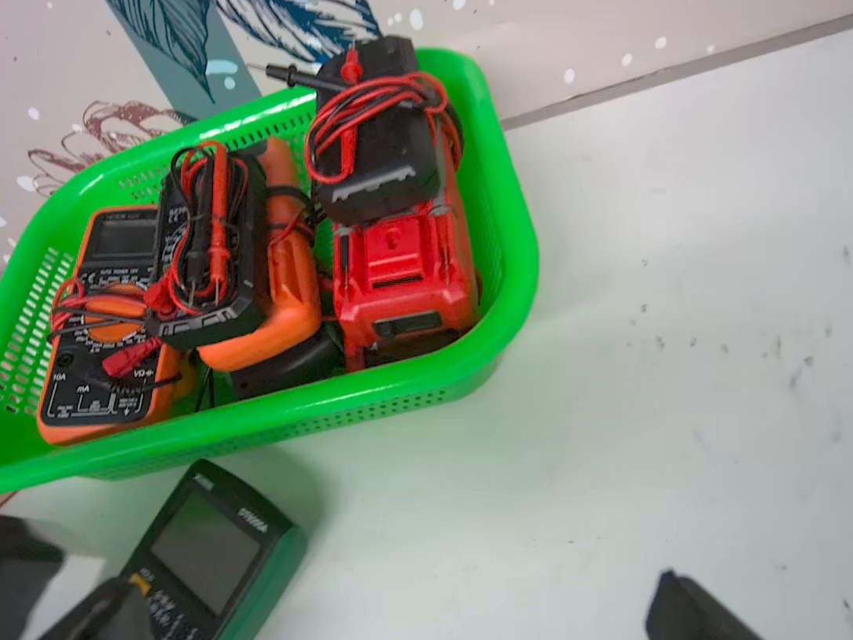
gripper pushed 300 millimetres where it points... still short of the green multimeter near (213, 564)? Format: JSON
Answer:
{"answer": false}
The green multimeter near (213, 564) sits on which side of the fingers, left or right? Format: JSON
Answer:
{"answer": "left"}
